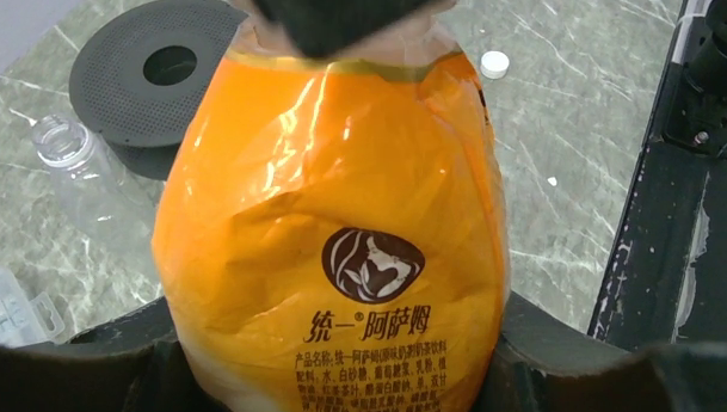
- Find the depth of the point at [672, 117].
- 531 millimeters.
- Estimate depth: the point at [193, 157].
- 65 millimeters.
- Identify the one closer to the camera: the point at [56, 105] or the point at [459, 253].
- The point at [459, 253].
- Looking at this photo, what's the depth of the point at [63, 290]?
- 488 millimeters.
